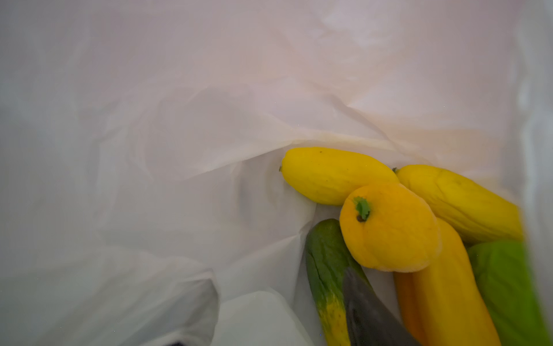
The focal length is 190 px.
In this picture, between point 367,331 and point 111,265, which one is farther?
point 111,265

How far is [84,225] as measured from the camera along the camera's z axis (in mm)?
223

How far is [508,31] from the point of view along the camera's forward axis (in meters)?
0.297

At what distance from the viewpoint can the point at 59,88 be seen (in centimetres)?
29.1

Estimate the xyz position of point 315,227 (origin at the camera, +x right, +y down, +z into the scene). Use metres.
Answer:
(0.037, 0.054, 0.192)

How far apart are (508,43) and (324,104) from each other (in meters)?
0.308

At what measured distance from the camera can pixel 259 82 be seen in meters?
0.325

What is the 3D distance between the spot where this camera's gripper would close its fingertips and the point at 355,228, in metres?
0.089

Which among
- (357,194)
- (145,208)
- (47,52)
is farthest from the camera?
(47,52)

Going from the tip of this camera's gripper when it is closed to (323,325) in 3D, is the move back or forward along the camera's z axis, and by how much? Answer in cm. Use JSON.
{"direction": "forward", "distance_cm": 5.8}

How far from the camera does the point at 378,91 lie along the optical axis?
0.302 metres

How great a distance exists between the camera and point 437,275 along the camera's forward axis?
0.152 m

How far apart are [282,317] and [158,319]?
113 millimetres

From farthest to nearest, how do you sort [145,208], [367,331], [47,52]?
[47,52] > [145,208] > [367,331]

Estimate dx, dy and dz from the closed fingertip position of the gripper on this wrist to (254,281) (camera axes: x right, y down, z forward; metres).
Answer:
(-0.022, 0.052, 0.094)

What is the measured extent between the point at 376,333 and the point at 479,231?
0.184 m

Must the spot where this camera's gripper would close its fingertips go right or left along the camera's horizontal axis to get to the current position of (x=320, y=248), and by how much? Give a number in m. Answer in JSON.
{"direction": "right", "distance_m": 0.038}

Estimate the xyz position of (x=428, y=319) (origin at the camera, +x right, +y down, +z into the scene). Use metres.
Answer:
(0.109, 0.102, 0.141)

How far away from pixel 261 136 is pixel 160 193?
0.144 m

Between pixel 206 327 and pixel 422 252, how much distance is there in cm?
13.7

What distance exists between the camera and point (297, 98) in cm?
30.3

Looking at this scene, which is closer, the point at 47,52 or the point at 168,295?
the point at 168,295

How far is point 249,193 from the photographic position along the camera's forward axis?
0.761 feet

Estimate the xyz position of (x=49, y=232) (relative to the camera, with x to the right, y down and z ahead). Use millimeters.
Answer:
(-260, 68, 220)

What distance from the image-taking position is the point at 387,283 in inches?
7.24

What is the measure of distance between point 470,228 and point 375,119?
157mm
